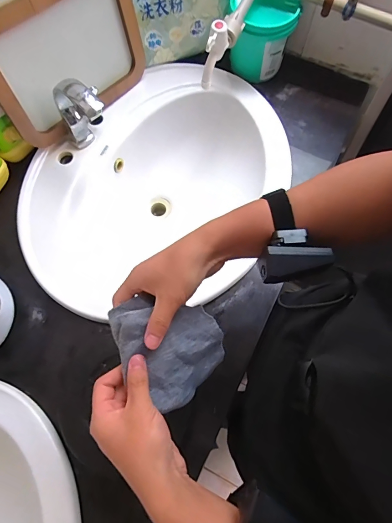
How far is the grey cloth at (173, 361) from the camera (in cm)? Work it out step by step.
Edge pixels: (153, 298), (154, 406)
Actual size ~ 11.5 cm
Size in pixels = sqrt((154 - 153)**2 + (406 - 298)**2) = 108 px
Focal length ~ 350 px
Depth = focal length * actual size / size in pixels = 350 * 11.5 / 108 = 37.3 cm
